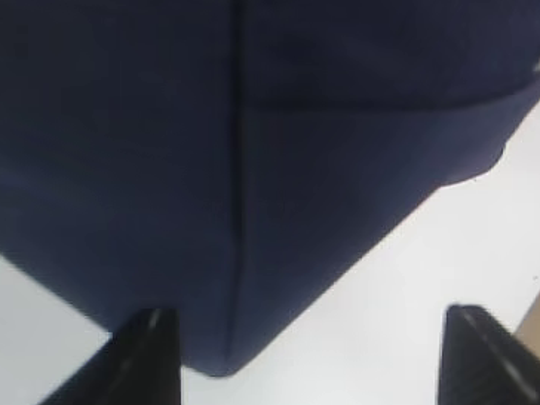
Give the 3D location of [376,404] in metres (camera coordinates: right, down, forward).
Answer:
(0.043, 0.081, 0.298)

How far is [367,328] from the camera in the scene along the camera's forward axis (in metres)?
0.304

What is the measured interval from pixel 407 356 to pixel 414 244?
0.160 ft

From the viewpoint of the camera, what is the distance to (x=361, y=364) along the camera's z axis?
0.300 meters

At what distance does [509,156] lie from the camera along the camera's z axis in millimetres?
354

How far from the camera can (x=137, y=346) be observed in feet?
0.332

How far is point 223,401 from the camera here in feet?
0.907

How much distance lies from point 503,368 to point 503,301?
25.1 cm

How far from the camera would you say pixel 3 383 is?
253mm

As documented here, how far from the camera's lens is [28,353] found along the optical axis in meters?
0.257

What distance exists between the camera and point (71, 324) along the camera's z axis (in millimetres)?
265

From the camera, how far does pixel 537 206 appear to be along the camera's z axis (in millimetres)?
353

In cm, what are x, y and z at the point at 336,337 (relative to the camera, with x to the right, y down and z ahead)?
(2.7, 5.5, 29.8)

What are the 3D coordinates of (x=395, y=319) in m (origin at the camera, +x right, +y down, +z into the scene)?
(0.053, 0.050, 0.310)
